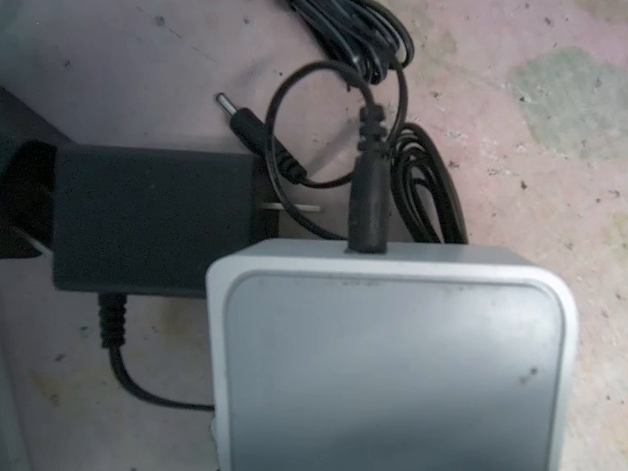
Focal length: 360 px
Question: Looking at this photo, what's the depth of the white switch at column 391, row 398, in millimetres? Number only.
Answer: 64

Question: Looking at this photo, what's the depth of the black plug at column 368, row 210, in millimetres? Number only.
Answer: 70

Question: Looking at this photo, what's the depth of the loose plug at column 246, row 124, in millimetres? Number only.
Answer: 117

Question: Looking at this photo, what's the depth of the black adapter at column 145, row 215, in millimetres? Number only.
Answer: 100

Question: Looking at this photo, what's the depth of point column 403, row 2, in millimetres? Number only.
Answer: 114

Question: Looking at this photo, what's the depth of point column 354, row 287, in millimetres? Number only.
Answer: 64

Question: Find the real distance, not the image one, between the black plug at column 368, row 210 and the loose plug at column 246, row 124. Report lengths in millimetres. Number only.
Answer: 62

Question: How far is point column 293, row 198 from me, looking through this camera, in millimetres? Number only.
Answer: 118

